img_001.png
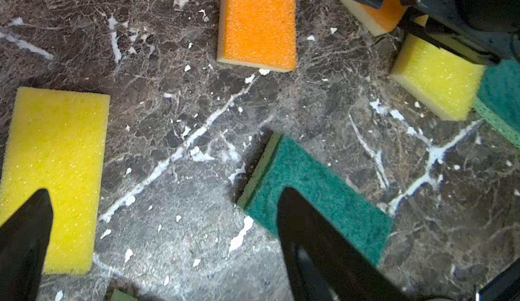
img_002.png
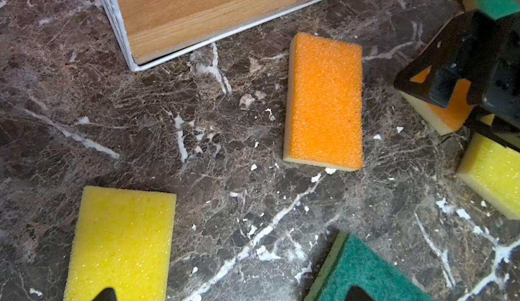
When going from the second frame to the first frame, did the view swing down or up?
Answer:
down
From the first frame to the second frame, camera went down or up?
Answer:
up
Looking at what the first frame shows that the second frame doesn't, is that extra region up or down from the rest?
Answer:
down
